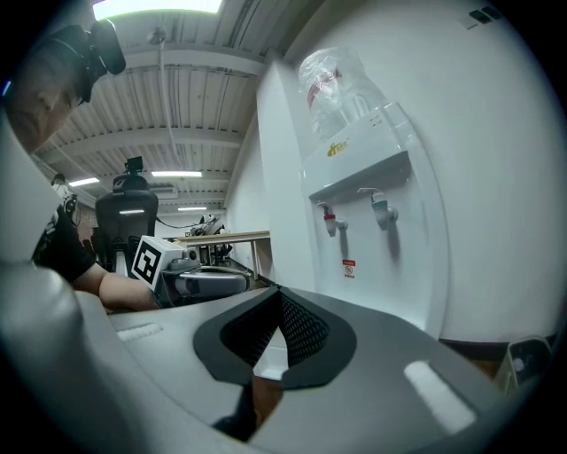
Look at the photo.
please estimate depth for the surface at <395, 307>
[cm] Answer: 18.9 centimeters.
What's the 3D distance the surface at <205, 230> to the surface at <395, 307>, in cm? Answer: 156.2 centimeters.
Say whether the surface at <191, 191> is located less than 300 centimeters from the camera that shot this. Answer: Nope.
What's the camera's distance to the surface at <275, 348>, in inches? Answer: 16.1 inches.
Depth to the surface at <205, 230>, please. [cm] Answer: 134.2 centimeters.
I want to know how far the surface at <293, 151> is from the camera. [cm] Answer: 73.3 centimeters.
